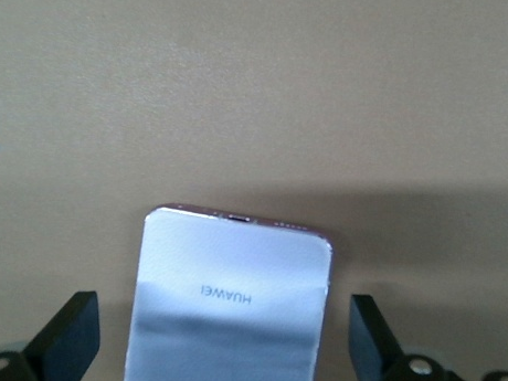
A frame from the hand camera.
Question: Depth estimate for the phone at pixel (x=228, y=308), please.
(A) 16 centimeters (B) 5 centimeters (C) 9 centimeters (D) 30 centimeters
Answer: A

